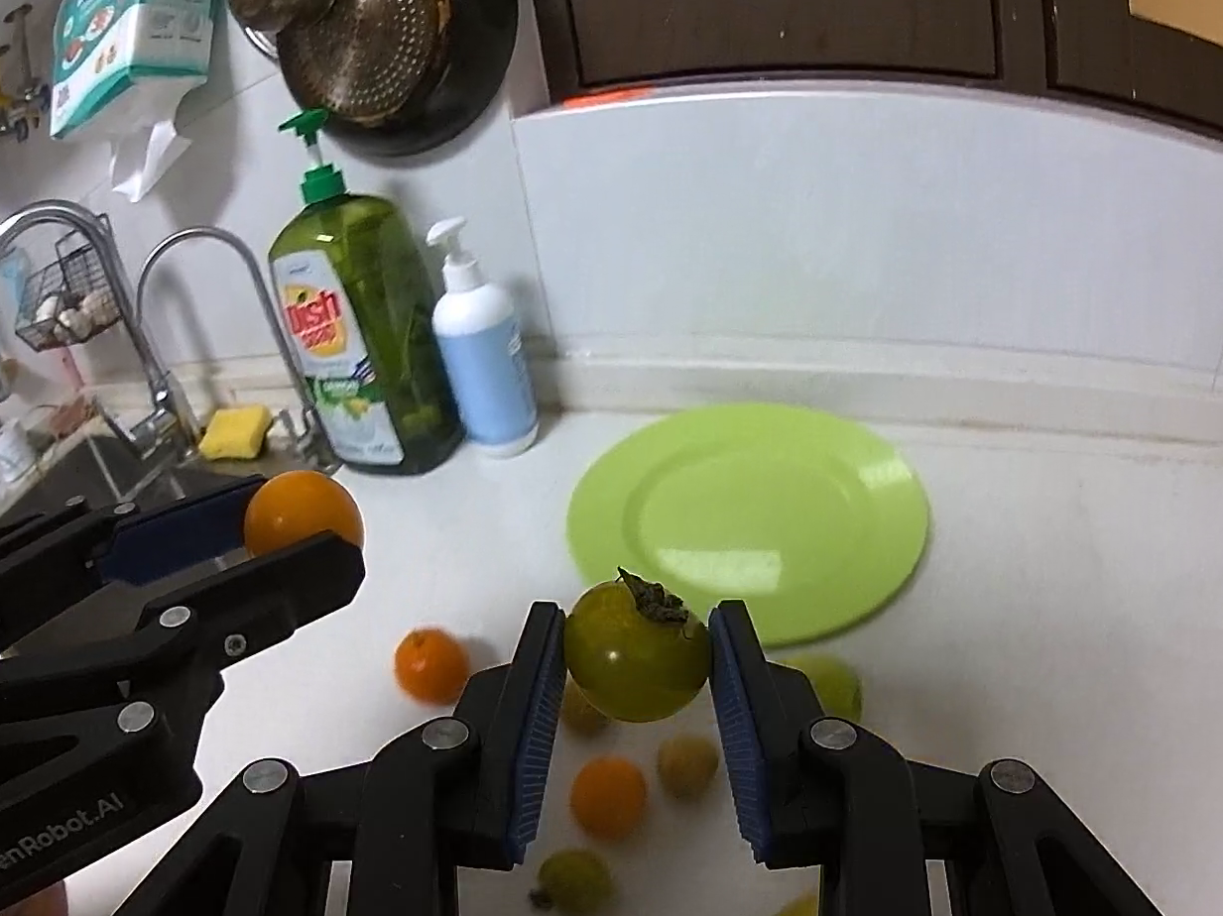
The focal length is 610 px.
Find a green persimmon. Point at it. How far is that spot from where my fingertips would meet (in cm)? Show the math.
Where the fingertips would meet: at (641, 621), depth ~ 12.9 cm
Green persimmon: at (639, 650), depth ~ 10.8 cm
Forward = object depth - fingertip depth = 10.8 - 12.9 = -2.1 cm
Right of the fingertips ~ -0.1 cm
Down from the fingertips ~ 0.0 cm
Distance = sqrt(forward**2 + right**2 + down**2) = sqrt((-2.1)**2 + (-0.1)**2 + 0.0**2) = 2.1 cm
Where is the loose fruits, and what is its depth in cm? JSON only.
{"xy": [609, 794], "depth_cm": 21.6}
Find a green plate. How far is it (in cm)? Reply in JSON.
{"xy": [887, 556], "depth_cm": 31.6}
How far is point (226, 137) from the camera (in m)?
0.457
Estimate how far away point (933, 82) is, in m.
0.356
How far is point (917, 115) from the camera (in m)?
0.329
